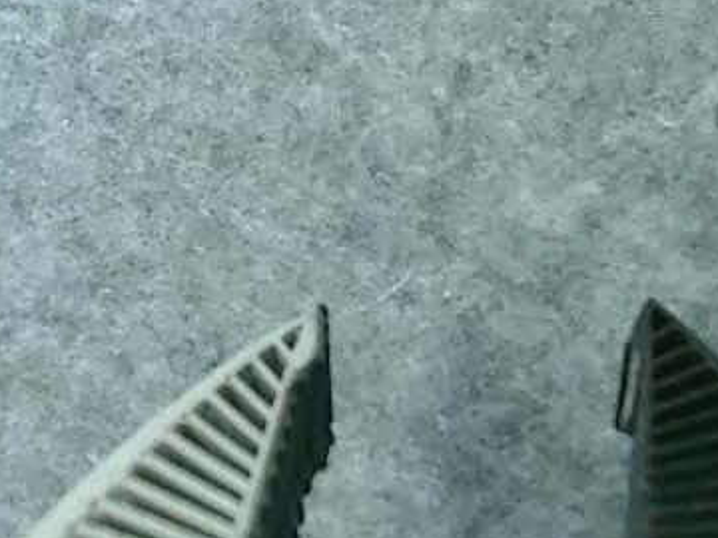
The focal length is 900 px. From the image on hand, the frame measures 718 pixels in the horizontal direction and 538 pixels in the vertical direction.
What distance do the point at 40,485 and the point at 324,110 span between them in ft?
0.255

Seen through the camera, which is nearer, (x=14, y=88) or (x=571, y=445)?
(x=571, y=445)

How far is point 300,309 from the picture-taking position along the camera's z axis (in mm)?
150

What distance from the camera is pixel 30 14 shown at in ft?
0.542

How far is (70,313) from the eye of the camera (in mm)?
157

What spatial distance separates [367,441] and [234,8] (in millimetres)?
78

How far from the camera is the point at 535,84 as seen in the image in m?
0.146

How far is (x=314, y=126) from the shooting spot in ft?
0.501

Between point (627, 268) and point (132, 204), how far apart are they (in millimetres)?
84

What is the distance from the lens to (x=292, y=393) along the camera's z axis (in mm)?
108

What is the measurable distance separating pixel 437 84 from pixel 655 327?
0.182 feet

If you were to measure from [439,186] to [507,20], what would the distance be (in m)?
0.030

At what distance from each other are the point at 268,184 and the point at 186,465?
65 mm

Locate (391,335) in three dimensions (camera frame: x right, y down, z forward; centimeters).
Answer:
(0.5, 1.1, 14.6)

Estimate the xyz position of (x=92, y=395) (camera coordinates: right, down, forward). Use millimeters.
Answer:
(-44, 21, 155)

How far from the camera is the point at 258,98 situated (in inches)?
6.11

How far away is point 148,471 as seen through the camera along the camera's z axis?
97 millimetres

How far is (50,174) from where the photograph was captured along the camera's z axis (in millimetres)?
161

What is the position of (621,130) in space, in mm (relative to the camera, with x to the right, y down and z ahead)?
(43, -22, 143)
